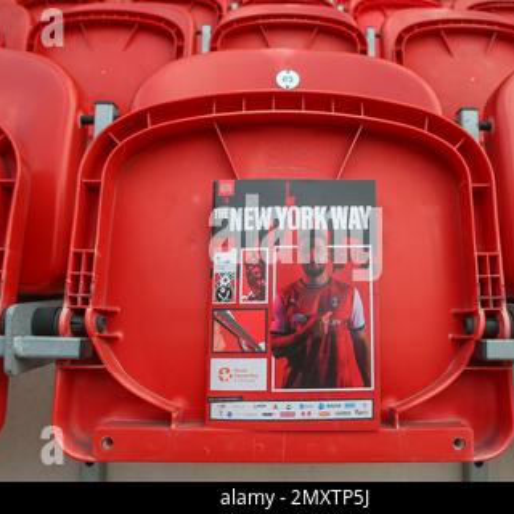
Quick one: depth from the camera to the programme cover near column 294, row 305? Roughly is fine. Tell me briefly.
Its depth is about 20 inches.

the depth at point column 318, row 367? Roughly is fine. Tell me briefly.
Looks like 20 inches.

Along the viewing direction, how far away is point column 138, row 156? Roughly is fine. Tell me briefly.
Estimated at 23 inches.

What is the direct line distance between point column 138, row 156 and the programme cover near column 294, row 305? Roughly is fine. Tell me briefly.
Best guess: 10 inches.

